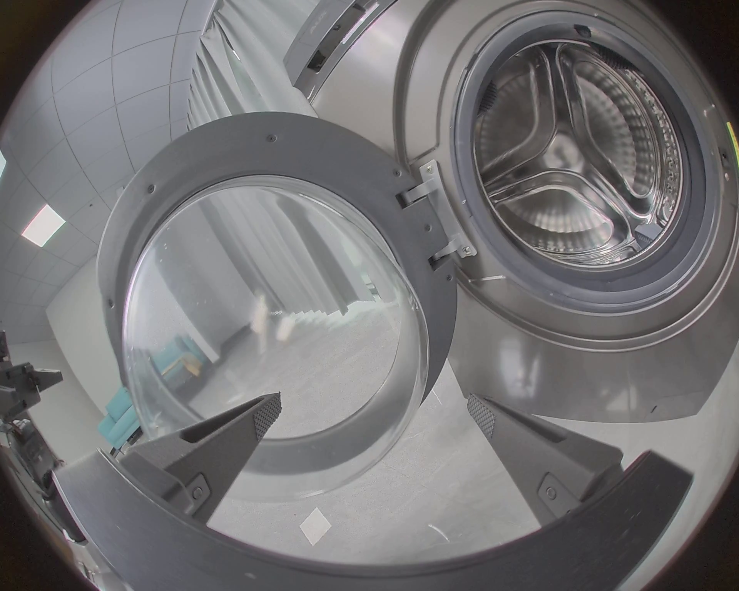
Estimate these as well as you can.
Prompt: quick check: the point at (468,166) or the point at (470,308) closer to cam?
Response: It's the point at (468,166).

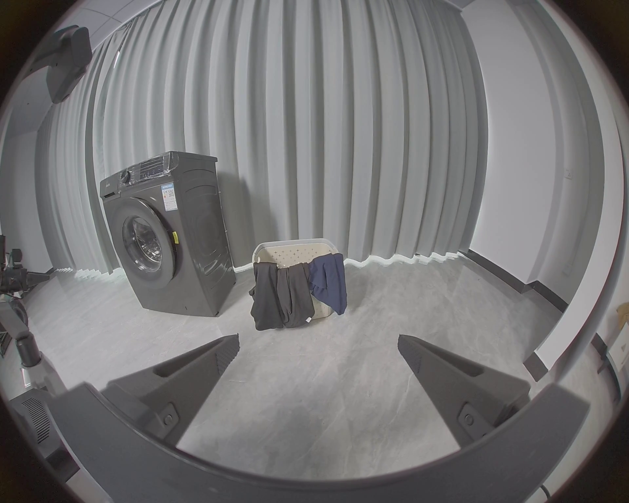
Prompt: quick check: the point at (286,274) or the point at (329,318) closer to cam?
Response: It's the point at (286,274).

